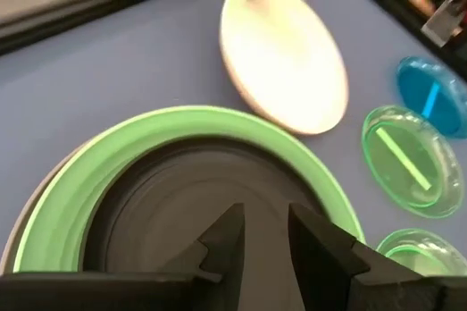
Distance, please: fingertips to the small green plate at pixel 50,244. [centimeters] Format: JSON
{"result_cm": 15.6}

